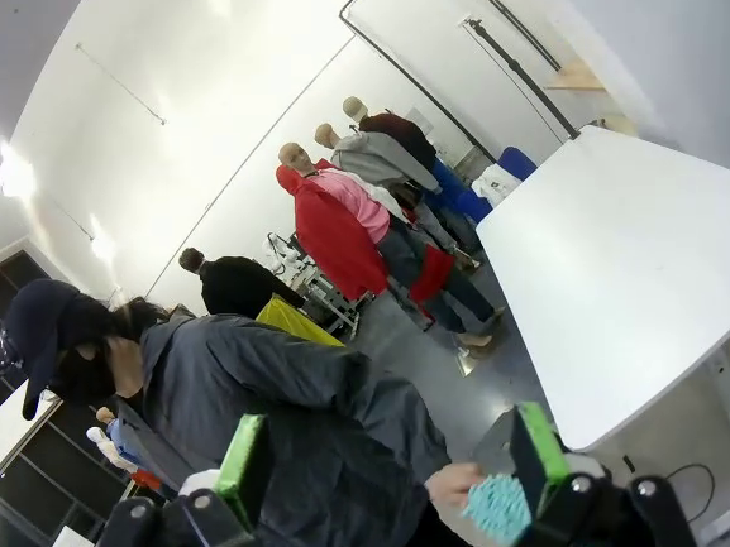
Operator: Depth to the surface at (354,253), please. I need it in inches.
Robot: The depth is 91.7 in.
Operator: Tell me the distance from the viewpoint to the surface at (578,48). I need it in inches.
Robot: 47.6 in or so.
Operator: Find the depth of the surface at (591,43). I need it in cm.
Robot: It's roughly 110.3 cm from the lens.
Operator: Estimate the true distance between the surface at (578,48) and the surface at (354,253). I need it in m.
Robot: I get 1.469 m.
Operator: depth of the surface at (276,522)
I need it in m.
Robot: The surface at (276,522) sits about 0.711 m away.
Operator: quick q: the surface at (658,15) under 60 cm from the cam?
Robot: nope
